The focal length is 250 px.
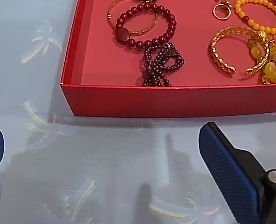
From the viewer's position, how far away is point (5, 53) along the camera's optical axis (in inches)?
8.67

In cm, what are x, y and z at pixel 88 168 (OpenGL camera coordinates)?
(-3.4, -4.2, -17.8)

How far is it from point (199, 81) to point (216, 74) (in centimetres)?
1.9

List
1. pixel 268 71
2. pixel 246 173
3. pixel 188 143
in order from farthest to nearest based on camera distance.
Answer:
pixel 268 71 > pixel 188 143 > pixel 246 173

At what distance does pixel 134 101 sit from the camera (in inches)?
6.79

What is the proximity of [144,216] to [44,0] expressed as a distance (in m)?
0.247

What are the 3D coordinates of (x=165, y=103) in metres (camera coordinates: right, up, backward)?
(0.019, 0.005, -0.175)

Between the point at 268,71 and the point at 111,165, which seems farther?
the point at 268,71

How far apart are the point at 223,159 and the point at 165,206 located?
0.089 m

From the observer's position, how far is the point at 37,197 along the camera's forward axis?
166 millimetres

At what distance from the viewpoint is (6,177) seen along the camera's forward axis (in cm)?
17.0

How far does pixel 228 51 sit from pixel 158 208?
6.29 inches

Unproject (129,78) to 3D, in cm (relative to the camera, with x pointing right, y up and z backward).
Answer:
(-0.8, 2.9, -21.7)

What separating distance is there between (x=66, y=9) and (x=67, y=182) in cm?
18.7

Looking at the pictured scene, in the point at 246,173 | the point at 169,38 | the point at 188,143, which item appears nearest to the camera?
the point at 246,173

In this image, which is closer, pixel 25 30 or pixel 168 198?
pixel 168 198

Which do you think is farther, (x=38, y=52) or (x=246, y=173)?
(x=38, y=52)

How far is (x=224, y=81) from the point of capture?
21.9cm

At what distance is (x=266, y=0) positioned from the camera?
0.265 metres

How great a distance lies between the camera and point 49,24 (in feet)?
0.794

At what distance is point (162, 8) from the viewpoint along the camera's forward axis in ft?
0.816

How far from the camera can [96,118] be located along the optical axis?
0.195 meters

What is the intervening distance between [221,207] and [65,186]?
0.112 meters
